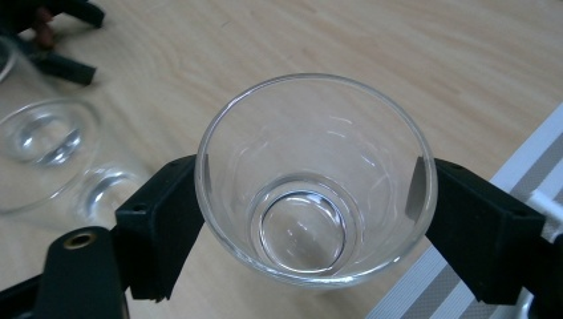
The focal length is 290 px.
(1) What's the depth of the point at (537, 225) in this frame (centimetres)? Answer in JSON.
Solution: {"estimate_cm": 6.4}
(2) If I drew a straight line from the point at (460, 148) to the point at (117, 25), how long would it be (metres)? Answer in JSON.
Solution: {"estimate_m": 0.390}
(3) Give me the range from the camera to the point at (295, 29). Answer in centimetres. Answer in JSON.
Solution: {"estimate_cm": 31.7}
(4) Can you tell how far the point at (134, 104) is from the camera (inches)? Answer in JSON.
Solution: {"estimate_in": 11.1}
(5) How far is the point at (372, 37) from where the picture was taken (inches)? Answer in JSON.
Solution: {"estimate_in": 11.9}
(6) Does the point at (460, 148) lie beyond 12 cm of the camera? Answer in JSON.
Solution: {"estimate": true}
